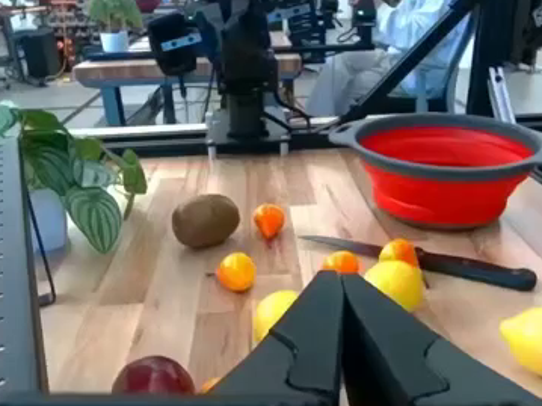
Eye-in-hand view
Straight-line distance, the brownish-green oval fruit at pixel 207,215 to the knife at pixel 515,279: 11.5 in.
